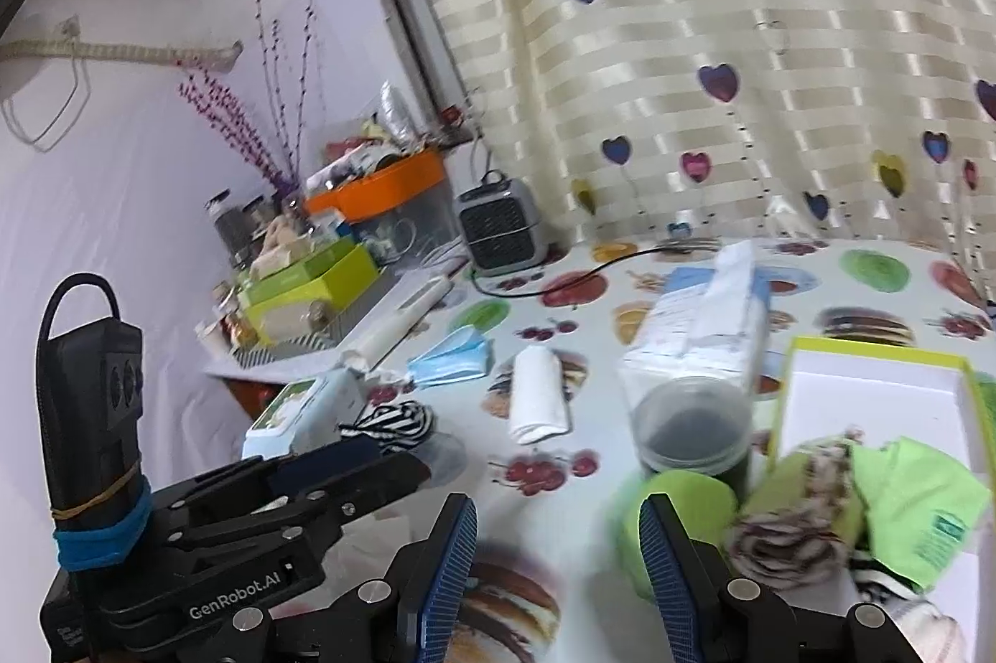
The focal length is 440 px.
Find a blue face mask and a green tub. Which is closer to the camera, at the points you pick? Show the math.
Blue face mask: pixel (453, 361), depth ≈ 42.4 cm
Green tub: pixel (703, 503), depth ≈ 18.7 cm
Depths: 18.7 < 42.4
Answer: green tub
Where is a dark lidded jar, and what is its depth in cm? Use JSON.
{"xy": [690, 430], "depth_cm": 22.6}
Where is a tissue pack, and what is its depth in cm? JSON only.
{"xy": [701, 329], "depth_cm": 25.4}
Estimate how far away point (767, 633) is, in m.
0.061
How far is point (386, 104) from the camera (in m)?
0.712
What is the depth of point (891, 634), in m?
0.054
